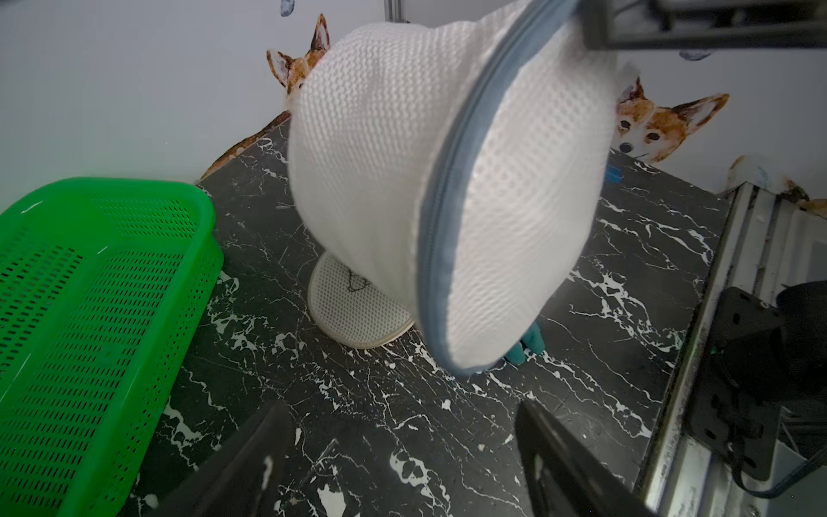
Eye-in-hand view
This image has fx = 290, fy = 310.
Query: you're the gripper. is the teal glove less than 0.6 m from your fingertips?
Result: yes
